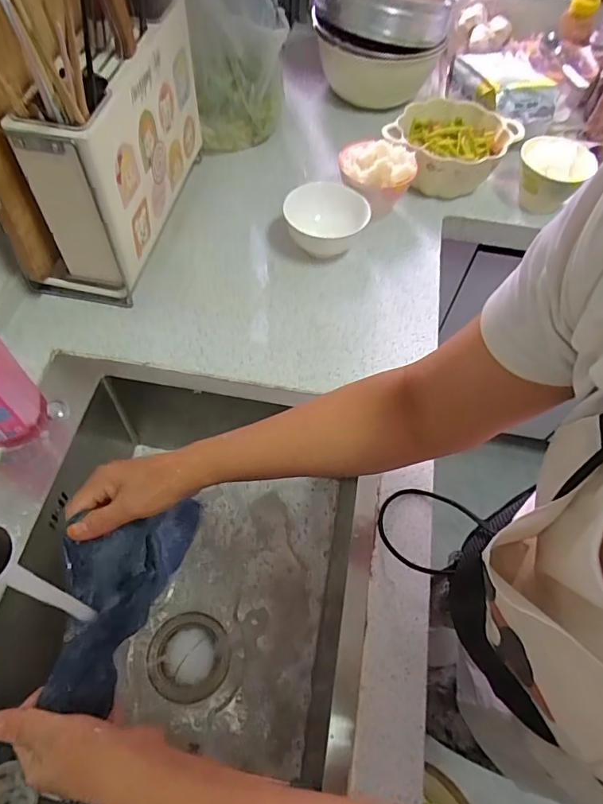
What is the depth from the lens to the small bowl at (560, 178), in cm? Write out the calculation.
Opposite edges: (548, 135), (548, 214)
Actual size across the line of sight ~ 13.6 cm
Size in the image = 214 - 135 = 79 px
Focal length ~ 480 px
Distance = focal length * actual size / size in the image = 480 * 13.6 / 79 = 82.6 cm
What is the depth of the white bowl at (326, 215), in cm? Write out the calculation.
Opposite edges: (282, 215), (371, 215)
Actual size across the line of sight ~ 13.7 cm
Size in the image = 371 - 282 = 89 px
Distance = focal length * actual size / size in the image = 480 * 13.7 / 89 = 73.9 cm
